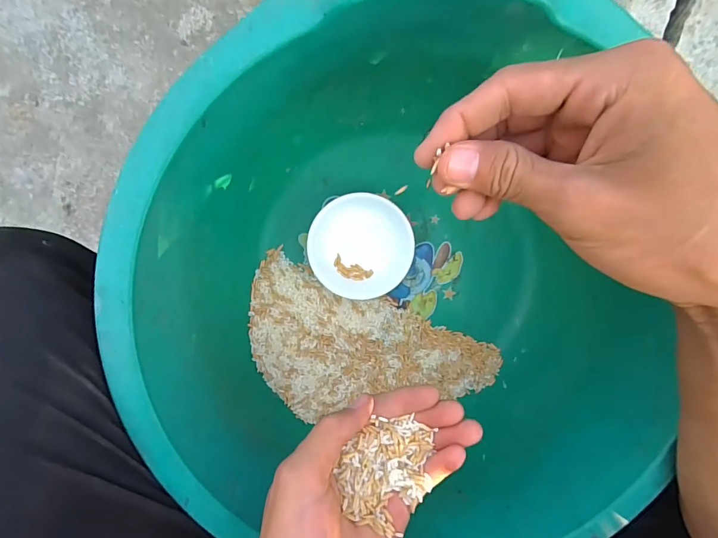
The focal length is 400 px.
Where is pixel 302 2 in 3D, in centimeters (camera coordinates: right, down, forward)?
(-2.5, -11.9, 18.0)

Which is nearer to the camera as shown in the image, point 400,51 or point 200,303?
point 400,51

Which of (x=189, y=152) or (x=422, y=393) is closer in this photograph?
(x=189, y=152)

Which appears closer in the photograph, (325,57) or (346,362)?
(325,57)

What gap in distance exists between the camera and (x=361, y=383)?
1.192 feet

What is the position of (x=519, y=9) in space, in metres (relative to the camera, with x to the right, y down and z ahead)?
(0.074, -0.119, 0.184)

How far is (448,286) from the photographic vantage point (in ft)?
1.20

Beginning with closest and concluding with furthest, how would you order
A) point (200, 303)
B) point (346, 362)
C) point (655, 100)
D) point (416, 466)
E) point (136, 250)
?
point (655, 100), point (136, 250), point (416, 466), point (200, 303), point (346, 362)

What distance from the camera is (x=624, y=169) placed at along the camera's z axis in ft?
0.44

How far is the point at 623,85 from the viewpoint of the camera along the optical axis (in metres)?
0.13

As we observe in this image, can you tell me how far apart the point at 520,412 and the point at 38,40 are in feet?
2.68

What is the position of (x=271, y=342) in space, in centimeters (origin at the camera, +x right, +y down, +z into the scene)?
(-7.5, 6.3, 34.3)

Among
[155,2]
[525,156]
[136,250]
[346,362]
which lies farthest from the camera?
[155,2]

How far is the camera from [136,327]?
21.0cm

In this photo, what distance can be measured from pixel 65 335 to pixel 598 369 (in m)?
0.36

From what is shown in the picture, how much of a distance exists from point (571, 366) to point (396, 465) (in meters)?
0.19

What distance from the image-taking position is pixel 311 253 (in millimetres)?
324

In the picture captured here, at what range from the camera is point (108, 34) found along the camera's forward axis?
24.17 inches

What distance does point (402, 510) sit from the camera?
0.757ft

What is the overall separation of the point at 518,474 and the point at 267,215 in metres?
0.28

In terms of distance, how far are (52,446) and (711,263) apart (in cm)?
27.1

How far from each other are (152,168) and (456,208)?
5.64 inches

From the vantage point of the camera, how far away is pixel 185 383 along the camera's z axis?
253mm
